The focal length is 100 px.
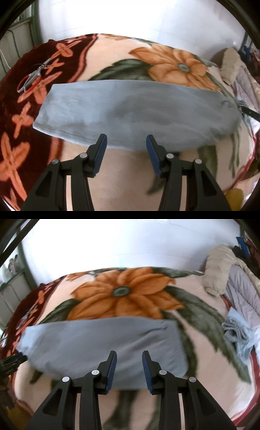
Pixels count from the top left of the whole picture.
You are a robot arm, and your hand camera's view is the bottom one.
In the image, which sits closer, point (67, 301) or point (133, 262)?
point (67, 301)

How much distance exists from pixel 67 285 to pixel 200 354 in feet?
2.240

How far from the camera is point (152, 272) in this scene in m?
0.436

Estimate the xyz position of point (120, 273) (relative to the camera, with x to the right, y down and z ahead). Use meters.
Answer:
(-0.048, -0.278, 0.458)

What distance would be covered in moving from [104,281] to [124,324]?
0.316 meters

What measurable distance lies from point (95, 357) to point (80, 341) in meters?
0.068

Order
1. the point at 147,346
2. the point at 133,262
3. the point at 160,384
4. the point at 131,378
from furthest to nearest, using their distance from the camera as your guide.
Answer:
the point at 133,262 → the point at 147,346 → the point at 131,378 → the point at 160,384

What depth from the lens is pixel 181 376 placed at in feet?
0.489

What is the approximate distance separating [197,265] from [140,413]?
902mm

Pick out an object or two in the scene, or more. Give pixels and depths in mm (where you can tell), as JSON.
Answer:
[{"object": "gathered waistband", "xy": [169, 327], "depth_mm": 216}, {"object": "striped grey garment", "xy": [235, 330]}]

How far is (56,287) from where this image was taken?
0.477 meters

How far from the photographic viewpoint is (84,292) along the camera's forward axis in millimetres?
422

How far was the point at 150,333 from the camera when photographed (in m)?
0.227

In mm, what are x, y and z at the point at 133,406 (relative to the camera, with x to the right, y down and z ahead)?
(6, 145, 143)

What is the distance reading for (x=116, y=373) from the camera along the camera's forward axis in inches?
6.78

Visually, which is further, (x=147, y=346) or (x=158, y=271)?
(x=158, y=271)

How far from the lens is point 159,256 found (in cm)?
52.9

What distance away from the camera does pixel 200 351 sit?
0.195 metres
